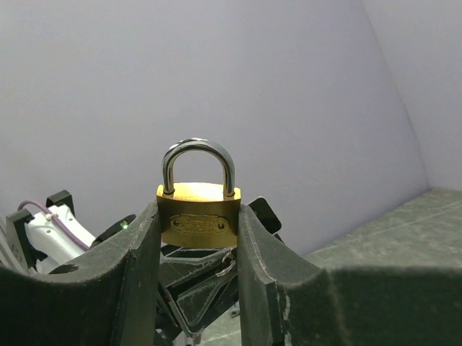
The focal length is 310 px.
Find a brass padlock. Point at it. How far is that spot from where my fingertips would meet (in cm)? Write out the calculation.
Where the fingertips would meet: pixel (202, 210), depth: about 14.9 cm
Brass padlock: pixel (198, 212), depth: about 13.4 cm
Forward = object depth - fingertip depth = 13.4 - 14.9 = -1.5 cm
Right of the fingertips: about -0.1 cm
Down from the fingertips: about -0.1 cm
Straight-line distance = sqrt(forward^2 + right^2 + down^2) = sqrt((-1.5)^2 + (-0.1)^2 + (-0.1)^2) = 1.5 cm
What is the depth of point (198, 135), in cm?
75.0
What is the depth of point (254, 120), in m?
0.763
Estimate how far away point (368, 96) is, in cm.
79.5
